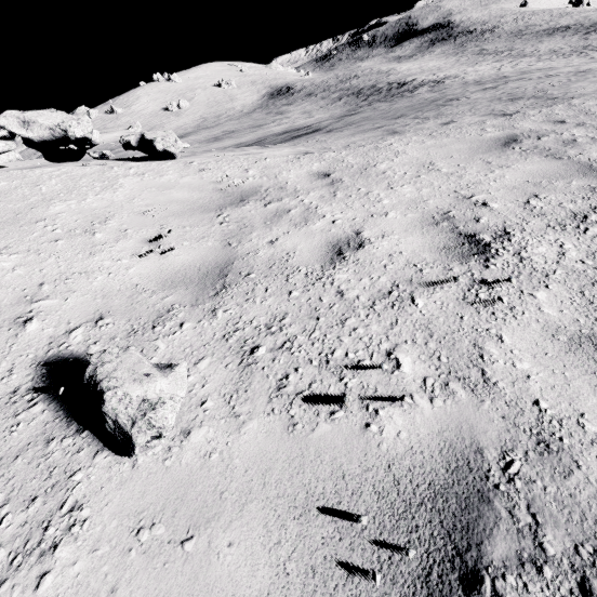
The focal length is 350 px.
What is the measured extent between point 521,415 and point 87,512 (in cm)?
198

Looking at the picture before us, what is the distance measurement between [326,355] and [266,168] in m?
4.03

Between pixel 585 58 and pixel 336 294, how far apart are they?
160 feet

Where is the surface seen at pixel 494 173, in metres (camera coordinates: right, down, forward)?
(2.33, -1.49, 4.11)

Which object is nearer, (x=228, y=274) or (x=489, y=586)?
(x=489, y=586)

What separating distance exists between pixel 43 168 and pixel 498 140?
6.84 meters

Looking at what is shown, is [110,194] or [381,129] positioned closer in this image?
[110,194]

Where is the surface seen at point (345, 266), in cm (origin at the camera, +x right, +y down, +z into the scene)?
(39, -27, 287)

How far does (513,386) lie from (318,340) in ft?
3.46

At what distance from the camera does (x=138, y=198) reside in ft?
14.2

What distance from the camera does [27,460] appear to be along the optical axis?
5.89 ft

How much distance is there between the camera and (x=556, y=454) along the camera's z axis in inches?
56.4

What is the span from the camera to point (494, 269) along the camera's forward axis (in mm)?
2514

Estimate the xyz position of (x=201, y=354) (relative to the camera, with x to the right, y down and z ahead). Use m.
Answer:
(-0.63, 0.36, 2.26)

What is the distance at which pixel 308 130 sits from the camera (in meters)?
18.3

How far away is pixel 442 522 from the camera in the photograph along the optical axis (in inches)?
51.2

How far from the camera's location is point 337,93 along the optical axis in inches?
2611

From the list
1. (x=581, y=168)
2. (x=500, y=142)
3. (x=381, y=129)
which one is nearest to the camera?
(x=581, y=168)

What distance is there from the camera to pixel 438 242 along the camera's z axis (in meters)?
2.95

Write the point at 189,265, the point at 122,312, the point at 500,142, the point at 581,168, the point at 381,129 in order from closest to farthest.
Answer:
the point at 122,312
the point at 189,265
the point at 581,168
the point at 500,142
the point at 381,129

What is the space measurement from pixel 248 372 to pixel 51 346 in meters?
1.57

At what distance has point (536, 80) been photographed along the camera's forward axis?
1432 centimetres
